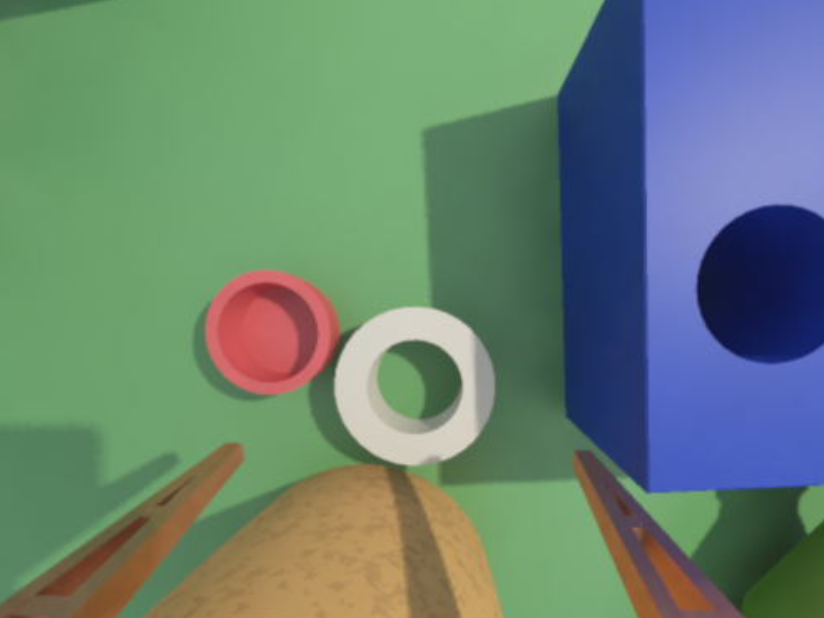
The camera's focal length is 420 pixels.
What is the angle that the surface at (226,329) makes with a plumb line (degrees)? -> 4 degrees
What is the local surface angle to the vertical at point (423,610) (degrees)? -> 2 degrees
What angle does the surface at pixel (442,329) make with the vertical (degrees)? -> 90 degrees
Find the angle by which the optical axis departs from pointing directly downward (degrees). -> 5 degrees
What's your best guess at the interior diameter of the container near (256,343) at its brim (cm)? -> 3 cm
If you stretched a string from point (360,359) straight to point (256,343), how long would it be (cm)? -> 5 cm
